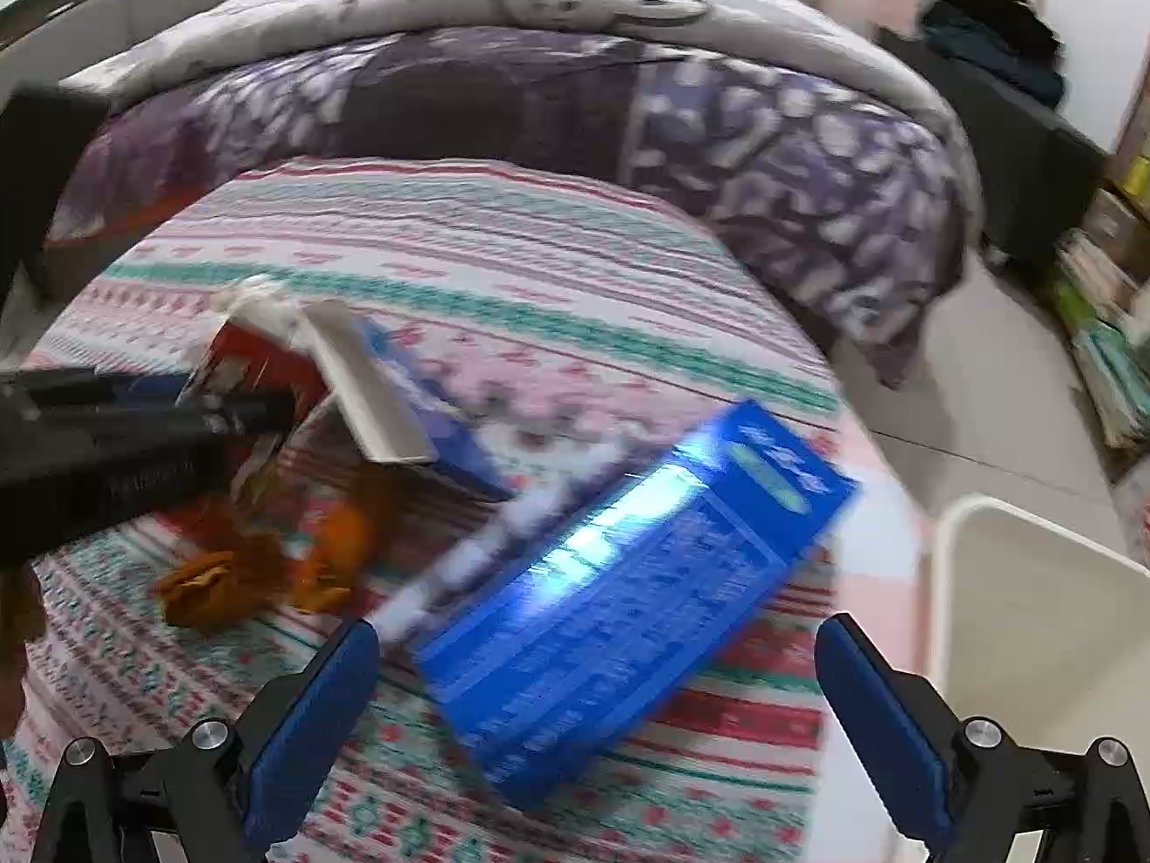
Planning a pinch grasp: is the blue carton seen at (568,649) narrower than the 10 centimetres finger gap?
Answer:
yes
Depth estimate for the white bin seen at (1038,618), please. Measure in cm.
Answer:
about 25 centimetres
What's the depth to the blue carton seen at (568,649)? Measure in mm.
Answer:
about 137 millimetres
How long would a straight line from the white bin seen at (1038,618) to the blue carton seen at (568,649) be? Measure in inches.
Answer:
about 12 inches
